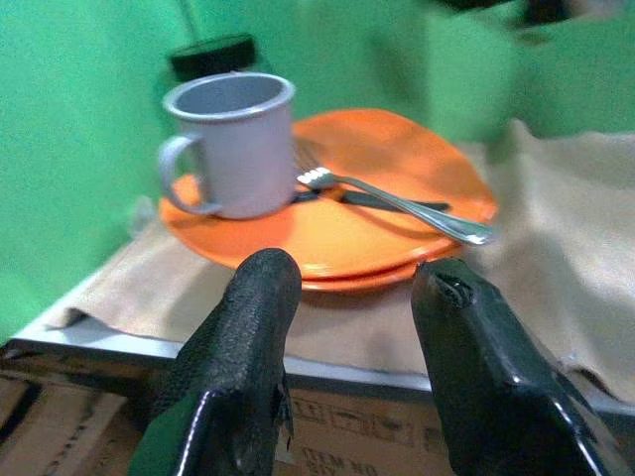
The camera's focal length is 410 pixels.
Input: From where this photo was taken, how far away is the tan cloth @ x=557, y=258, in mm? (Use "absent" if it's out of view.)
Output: Approximately 275 millimeters.
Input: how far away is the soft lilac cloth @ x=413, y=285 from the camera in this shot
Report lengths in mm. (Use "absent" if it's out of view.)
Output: absent
